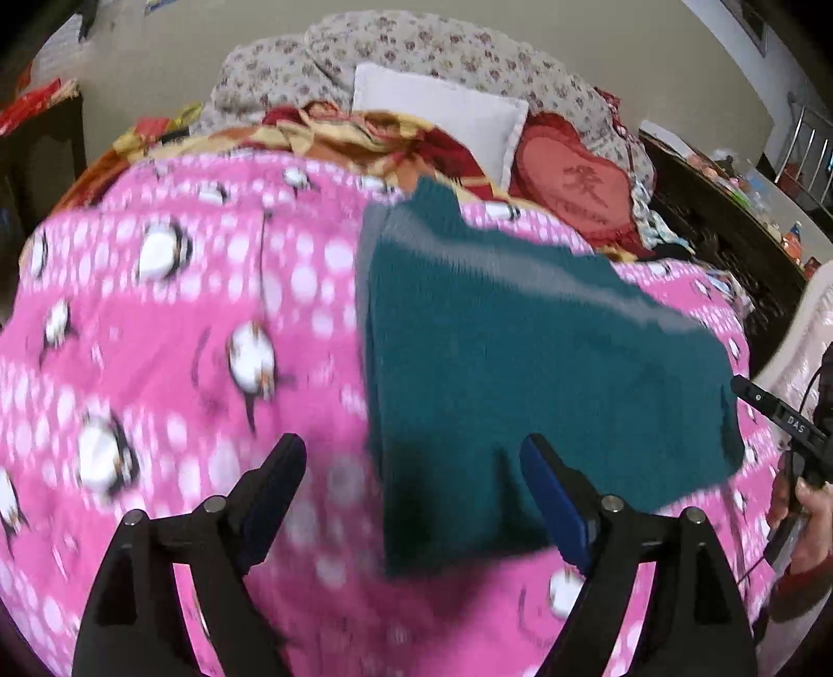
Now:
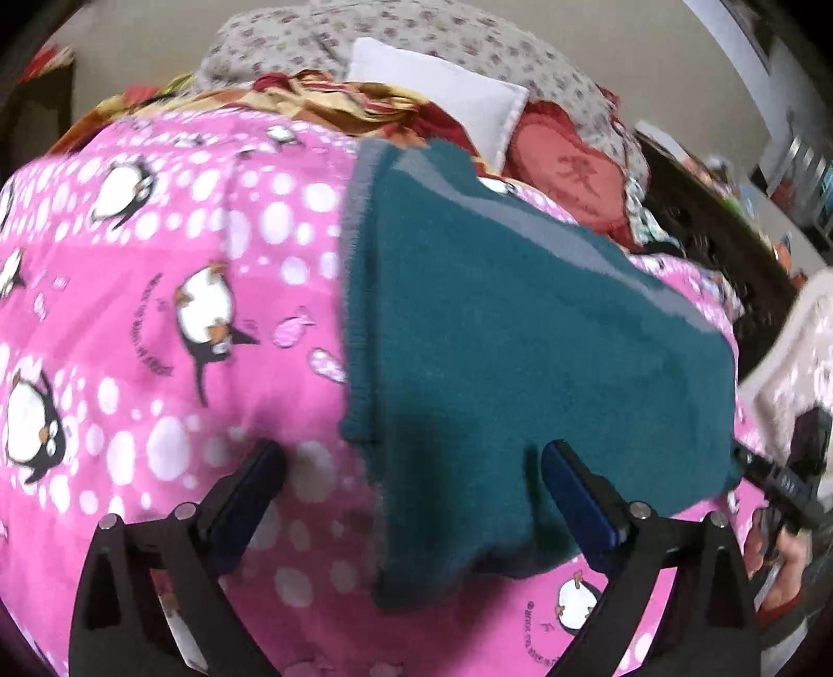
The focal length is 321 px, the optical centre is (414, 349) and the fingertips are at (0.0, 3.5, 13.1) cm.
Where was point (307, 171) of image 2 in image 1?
[325, 229]
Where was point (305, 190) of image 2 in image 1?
[325, 251]
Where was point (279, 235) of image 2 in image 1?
[307, 294]
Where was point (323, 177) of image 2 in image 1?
[339, 233]
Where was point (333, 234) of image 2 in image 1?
[352, 289]
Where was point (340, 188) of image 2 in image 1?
[354, 245]
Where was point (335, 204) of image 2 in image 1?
[351, 262]
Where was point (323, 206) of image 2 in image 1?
[341, 265]
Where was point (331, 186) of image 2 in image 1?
[346, 245]
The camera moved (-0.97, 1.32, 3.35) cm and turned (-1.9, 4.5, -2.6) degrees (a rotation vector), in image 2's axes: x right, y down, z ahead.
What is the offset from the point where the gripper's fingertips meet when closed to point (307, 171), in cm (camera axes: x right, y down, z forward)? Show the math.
Same point in image 1: (325, 229)
Lens distortion: too large to triangulate
Depth ≈ 15.6 cm
Right of the camera ≈ -6.1 cm
Down from the camera ≈ -10.2 cm
Offset = (right, down, depth) − fingertips = (-6.1, -10.2, 15.6) − (0.0, 3.5, 13.1) = (-6.1, -13.7, 2.5) cm
Between the fingers? no
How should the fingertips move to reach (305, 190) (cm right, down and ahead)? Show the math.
Same point in image 1: (325, 251)
Lens distortion: too large to triangulate
Depth ≈ 14.6 cm
Right of the camera ≈ -5.7 cm
Down from the camera ≈ -8.3 cm
Offset = (right, down, depth) − fingertips = (-5.7, -8.3, 14.6) − (0.0, 3.5, 13.1) = (-5.7, -11.8, 1.5) cm
Between the fingers? no
